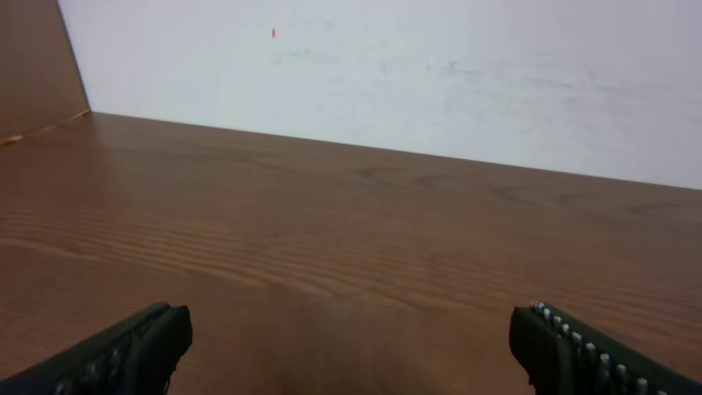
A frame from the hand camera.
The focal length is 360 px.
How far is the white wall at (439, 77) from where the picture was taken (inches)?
21.4 in
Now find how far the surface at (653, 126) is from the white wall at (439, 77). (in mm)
340 mm
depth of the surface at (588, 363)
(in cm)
7.2 cm
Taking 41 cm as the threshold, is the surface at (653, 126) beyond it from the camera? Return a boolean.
true
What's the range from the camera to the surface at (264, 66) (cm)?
57.3 cm
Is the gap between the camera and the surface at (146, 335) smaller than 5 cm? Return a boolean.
false
